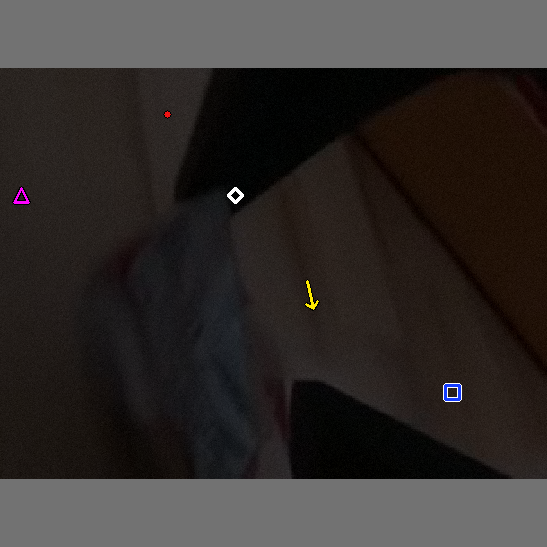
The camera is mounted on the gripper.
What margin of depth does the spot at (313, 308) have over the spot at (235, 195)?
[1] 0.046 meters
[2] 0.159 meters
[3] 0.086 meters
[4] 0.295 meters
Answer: 2
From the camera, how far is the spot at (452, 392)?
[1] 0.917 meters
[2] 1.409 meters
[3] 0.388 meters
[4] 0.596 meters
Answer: 3
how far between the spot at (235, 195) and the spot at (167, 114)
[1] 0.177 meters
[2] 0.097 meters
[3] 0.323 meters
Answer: 1
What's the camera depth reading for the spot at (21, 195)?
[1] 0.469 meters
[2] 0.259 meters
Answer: 2
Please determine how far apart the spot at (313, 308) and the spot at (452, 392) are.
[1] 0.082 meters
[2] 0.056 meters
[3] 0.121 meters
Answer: 1
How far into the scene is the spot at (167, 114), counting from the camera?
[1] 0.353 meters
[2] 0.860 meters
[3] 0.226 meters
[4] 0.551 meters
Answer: 1
